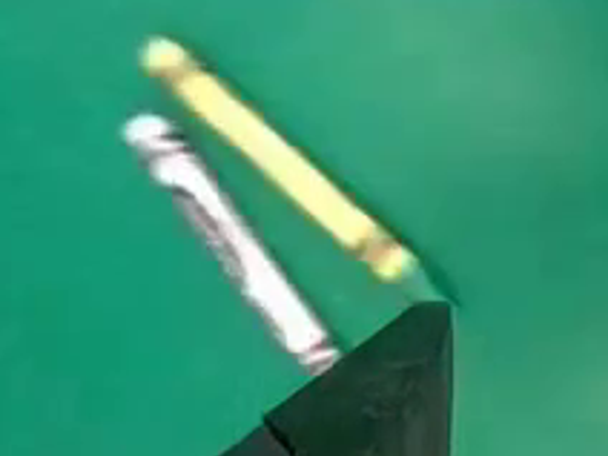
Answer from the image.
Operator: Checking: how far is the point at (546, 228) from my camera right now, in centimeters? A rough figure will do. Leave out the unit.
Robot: 20
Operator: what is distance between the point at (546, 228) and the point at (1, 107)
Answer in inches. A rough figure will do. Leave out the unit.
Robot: 5
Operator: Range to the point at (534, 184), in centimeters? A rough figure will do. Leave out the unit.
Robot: 20
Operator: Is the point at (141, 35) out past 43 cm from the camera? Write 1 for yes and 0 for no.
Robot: 0
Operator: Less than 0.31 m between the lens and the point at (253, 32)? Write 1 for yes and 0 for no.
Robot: 1
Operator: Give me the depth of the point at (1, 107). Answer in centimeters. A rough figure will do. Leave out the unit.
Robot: 25
